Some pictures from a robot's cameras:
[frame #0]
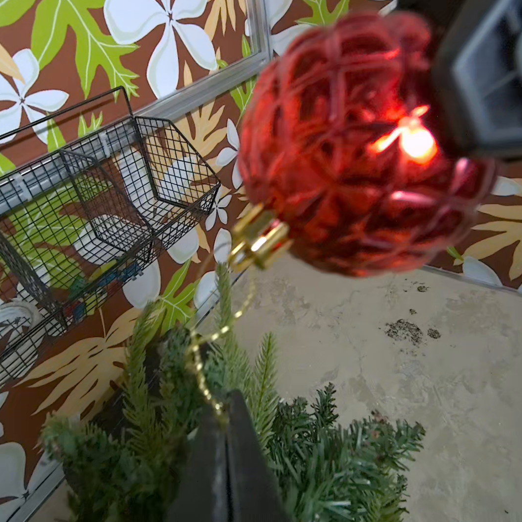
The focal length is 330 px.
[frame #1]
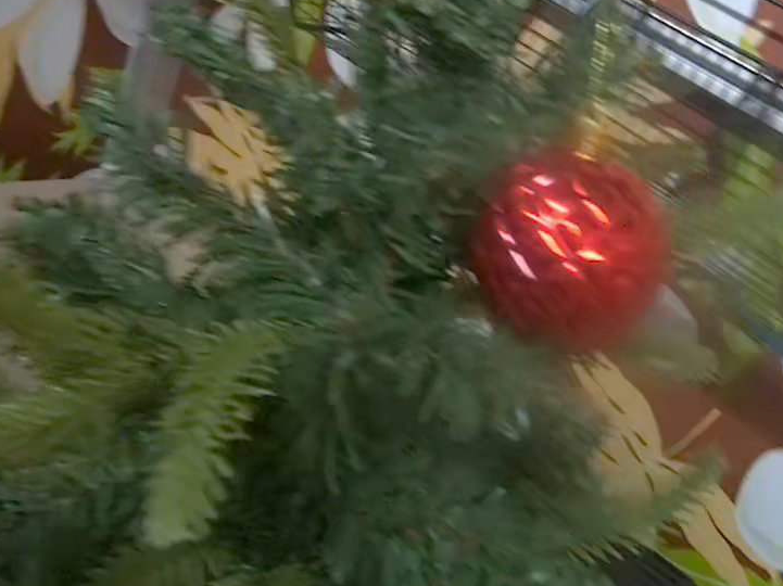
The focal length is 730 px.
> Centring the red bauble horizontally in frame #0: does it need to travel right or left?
left
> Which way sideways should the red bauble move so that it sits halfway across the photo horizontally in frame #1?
left
